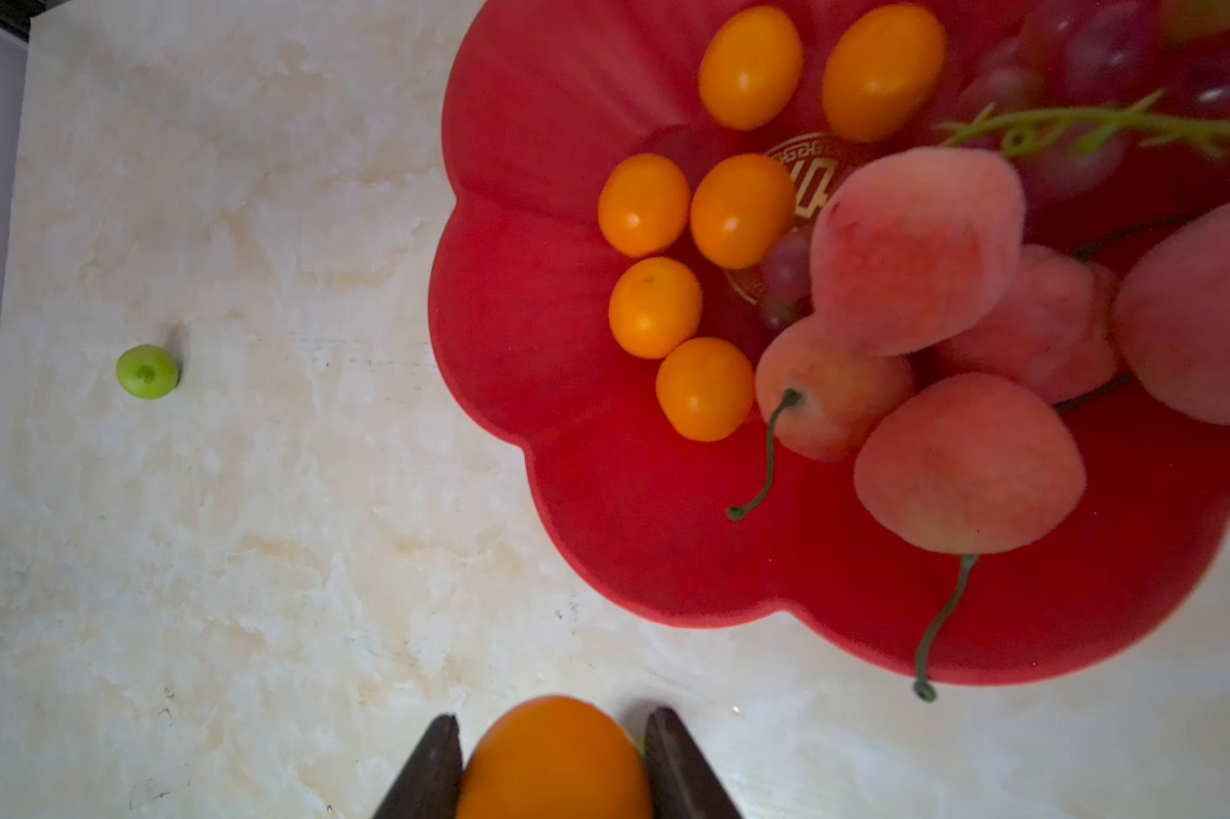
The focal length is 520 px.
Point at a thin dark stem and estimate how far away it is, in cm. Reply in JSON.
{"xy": [969, 559], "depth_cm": 13.0}
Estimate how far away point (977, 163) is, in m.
0.104
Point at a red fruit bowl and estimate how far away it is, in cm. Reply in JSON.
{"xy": [571, 91], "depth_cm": 19.5}
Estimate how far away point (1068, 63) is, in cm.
11.2
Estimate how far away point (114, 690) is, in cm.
35.2
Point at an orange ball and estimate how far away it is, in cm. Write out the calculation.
Pixel: (555, 795)
Edge pixels: (456, 812), (651, 812)
Size in pixels = 651 - 456 = 195 px
Physical size ≈ 3.0 cm
Depth = focal length × physical size / size in pixels = 520 × 3.0 / 195 = 8.0 cm
